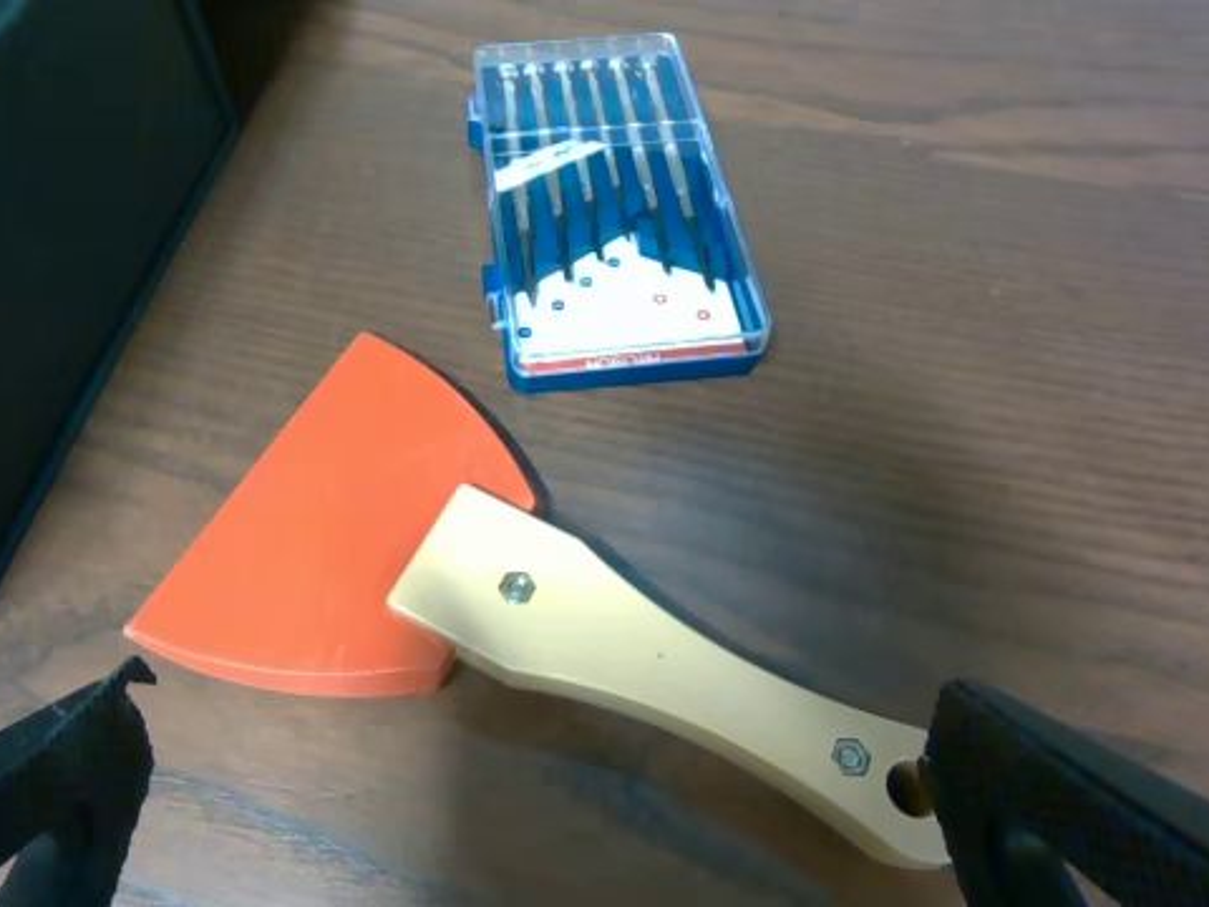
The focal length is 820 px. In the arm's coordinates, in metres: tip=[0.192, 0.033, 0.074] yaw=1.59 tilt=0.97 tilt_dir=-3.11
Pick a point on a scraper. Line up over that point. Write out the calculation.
Scraper: at (489, 593)
Where the gripper would land: (533, 833)
Error right in the image ≈ -0.010 m
Error up in the image ≈ 0.046 m
Image right, in the arm's axes = (cos(yaw), sin(yaw)) = (cos(1.59), sin(1.59)) = (-0.019, 1.000)
Image up, in the arm's axes = (-sin(yaw), cos(yaw)) = (-1.000, -0.019)
Move = error right · image right + error up · image up = -0.010 · (-0.019, 1.000) + 0.046 · (-1.000, -0.019) = (-0.046, -0.011) m
Target = tip + move = (0.192, 0.033) + (-0.046, -0.011) = (0.146, 0.022) m
Length of the move = √((-0.046)² + (-0.011)²) = 0.047 m
Lined up before moving (within 0.02 m)? 0.047 ≥ 0.02, so no
